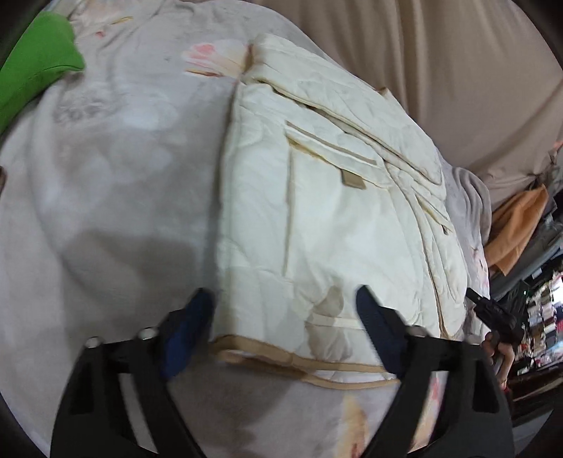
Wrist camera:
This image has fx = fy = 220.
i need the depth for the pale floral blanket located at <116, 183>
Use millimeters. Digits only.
116
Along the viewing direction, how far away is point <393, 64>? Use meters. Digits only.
0.408
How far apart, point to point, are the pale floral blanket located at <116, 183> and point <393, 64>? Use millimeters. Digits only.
666
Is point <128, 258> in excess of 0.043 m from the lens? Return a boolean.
True
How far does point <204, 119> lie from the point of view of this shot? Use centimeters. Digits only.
18.3
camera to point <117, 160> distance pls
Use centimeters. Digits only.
12.2
